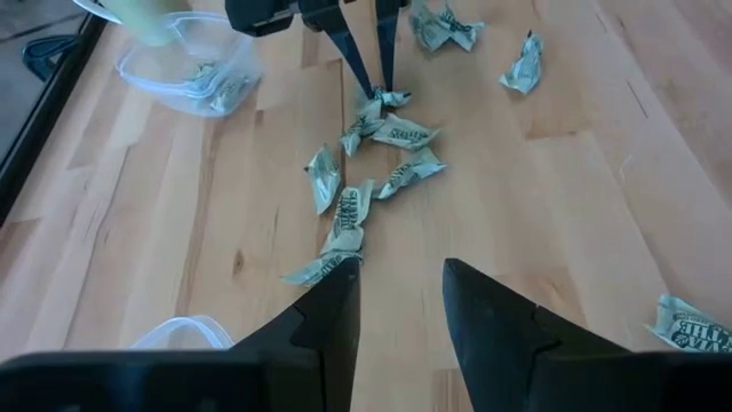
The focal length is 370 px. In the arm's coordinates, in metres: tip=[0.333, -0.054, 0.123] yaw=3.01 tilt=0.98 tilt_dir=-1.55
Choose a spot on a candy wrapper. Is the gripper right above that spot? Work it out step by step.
Candy wrapper: pixel (519, 79)
Going straight down, the gripper lands at: (436, 363)
Gap right in the image ≈ 0.084 m
Gap up in the image ≈ 0.191 m
Image right, in the arm's axes = (cos(yaw), sin(yaw)) = (cos(3.01), sin(3.01)) = (-0.991, 0.131)
Image up, in the arm's axes = (-sin(yaw), cos(yaw)) = (-0.131, -0.991)
Move = gap right * image right + gap up * image up = 0.084 * (-0.991, 0.131) + 0.191 * (-0.131, -0.991) = (-0.108, -0.178) m
Target = tip + move = (0.333, -0.054) + (-0.108, -0.178) = (0.225, -0.232) m
Length of the move = sqrt((-0.108)^2 + (-0.178)^2) = 0.208 m
Lined up (within 0.02 m)? 0.208 >= 0.02, so no
